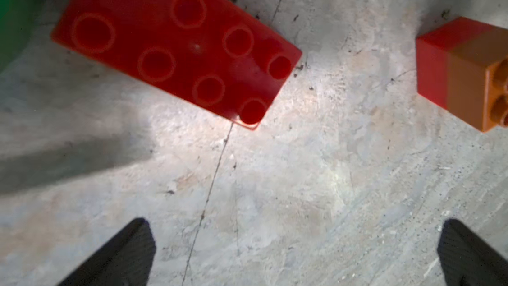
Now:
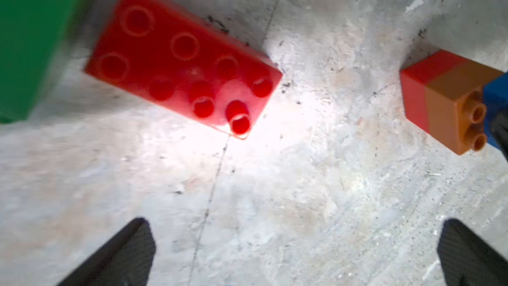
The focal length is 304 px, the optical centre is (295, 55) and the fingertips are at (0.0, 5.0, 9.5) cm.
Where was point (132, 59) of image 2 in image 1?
[118, 24]
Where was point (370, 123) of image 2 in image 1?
[385, 113]
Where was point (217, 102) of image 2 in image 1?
[225, 82]
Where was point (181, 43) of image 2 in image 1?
[182, 6]
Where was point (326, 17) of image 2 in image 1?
out of view
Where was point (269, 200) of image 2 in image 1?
[273, 199]
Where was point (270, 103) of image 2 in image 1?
[283, 87]
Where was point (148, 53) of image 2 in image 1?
[139, 17]
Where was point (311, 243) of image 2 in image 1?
[315, 244]
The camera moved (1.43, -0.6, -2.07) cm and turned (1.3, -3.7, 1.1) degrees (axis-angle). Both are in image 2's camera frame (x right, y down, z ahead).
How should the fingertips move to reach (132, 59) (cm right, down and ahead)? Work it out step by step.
Same point in image 1: (118, 24)
Lens distortion: small, but non-square pixels can throw off triangulation
Depth ≈ 10.2 cm
Right of the camera = (x - centre x) · depth / focal length = (132 - 295) · 10.2 / 304 = -5.5 cm
Down from the camera = (y - centre y) · depth / focal length = (59 - 55) · 10.2 / 304 = 0.1 cm
From the fingertips = (right, down, depth) - fingertips = (-5.5, 0.1, 10.2) - (0.0, 5.0, 9.5) = (-5.5, -4.9, 0.7) cm
Between the fingers? no
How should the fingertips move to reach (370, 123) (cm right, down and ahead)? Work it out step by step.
Same point in image 1: (385, 113)
Lens distortion: small
Corrected for the turn = (385, 113) rotated by (-1.3, 3.7, -1.1) degrees = (408, 120)
Shift in x = 408 - 370 = 38 px
Pixels from centre = 408 - 295 = 113 px
Depth = (focal length · move right - pixels from centre · move ahead) / shift = (304 · 1.43 - 113 · (-2.07)) / 38 = (434.72 - (-233.91)) / 38 = 668.63 / 38 = 17.6 cm
Right of the camera ≈ 4.3 cm
Down from the camera ≈ 3.7 cm
From the fingertips = (right, down, depth) - fingertips = (4.3, 3.7, 17.6) - (0.0, 5.0, 9.5) = (4.3, -1.3, 8.1) cm
Between the fingers? no
